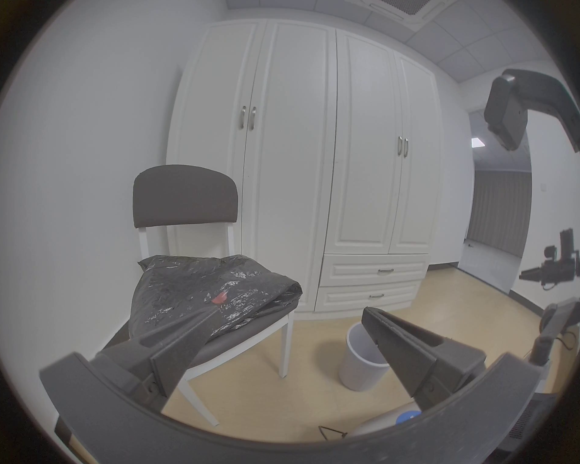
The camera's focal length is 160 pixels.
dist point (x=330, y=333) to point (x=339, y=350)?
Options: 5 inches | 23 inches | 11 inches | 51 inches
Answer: 5 inches
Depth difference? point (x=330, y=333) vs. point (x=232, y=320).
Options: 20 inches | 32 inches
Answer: 20 inches
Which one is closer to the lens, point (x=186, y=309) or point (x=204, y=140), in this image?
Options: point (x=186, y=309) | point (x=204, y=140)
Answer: point (x=186, y=309)
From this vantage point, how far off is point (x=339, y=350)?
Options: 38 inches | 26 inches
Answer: 26 inches
